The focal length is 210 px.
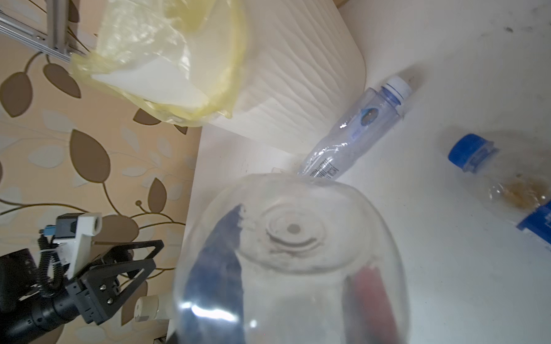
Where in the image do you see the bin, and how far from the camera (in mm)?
(293, 85), 245 mm

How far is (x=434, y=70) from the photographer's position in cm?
25.9

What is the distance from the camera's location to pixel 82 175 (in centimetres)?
59.7

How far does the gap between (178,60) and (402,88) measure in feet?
0.812

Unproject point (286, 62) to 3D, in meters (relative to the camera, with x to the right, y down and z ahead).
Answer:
(0.012, -0.110, 0.223)

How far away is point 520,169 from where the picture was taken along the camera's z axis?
17.9 centimetres

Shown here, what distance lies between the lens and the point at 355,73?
30.3cm

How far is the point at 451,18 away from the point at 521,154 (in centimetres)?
18.2

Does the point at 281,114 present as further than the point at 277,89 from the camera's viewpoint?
Yes

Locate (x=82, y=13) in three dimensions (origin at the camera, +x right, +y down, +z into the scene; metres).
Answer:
(-0.453, -0.347, 0.497)

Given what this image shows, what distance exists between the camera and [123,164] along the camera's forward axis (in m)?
0.667

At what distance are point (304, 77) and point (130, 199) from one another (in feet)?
2.207

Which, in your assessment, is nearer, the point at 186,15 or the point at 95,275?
the point at 186,15

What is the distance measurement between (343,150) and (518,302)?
206mm

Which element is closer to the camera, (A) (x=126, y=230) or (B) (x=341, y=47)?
(B) (x=341, y=47)

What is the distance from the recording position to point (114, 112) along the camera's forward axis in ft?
2.192

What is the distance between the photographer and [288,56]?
22.2 cm

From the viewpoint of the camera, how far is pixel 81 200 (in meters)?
0.588

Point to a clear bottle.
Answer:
(286,262)
